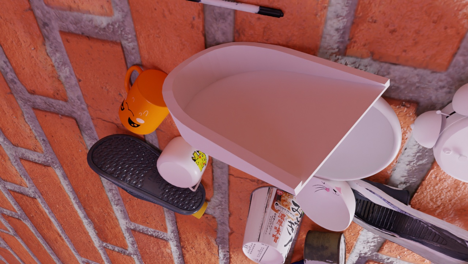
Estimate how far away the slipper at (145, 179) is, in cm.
74.8
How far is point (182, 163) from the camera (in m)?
0.659
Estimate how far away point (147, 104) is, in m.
0.560
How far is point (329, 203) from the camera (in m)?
0.568
